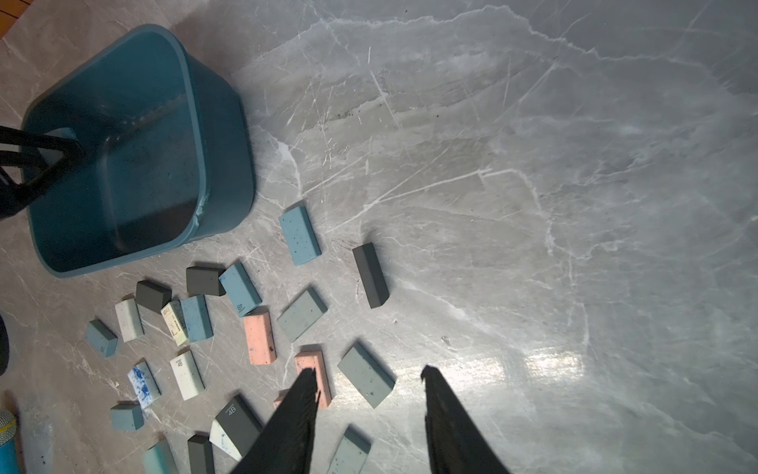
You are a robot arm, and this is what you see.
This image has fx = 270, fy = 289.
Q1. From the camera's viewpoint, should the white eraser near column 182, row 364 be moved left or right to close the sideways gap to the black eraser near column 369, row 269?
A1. Right.

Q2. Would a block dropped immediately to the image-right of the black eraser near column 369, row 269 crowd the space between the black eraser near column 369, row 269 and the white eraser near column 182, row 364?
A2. No.

